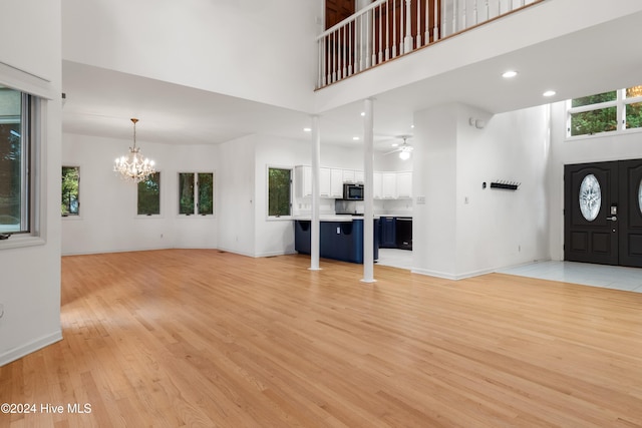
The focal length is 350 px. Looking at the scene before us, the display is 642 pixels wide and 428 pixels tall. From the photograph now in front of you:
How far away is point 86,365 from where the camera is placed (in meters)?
2.56

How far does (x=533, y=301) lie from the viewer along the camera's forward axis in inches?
172

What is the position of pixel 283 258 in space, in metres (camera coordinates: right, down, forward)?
(-0.85, 1.00, 8.05)

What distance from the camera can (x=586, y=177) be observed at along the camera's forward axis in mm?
7512

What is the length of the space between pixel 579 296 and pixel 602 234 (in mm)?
3602

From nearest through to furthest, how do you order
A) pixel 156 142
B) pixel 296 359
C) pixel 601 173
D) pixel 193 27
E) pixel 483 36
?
pixel 296 359 < pixel 483 36 < pixel 193 27 < pixel 601 173 < pixel 156 142

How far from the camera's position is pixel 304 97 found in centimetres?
638

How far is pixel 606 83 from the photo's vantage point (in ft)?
15.6

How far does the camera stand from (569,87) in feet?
16.2

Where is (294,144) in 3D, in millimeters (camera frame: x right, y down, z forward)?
(-665, -1733, 8875)

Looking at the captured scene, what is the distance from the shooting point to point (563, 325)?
3461 mm

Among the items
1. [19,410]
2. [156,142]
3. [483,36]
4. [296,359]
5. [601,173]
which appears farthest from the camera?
[156,142]

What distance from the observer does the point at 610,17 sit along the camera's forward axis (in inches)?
123

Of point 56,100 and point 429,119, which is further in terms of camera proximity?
point 429,119

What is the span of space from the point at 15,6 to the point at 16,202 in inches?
57.9

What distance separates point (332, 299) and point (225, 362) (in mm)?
2026

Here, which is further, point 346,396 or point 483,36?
point 483,36

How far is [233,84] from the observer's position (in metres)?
5.45

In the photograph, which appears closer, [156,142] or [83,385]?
[83,385]

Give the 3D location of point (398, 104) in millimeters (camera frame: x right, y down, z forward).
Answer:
(1280, -1801, 5840)

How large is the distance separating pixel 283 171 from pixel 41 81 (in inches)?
239

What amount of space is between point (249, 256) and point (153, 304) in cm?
413

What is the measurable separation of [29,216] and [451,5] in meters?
6.33
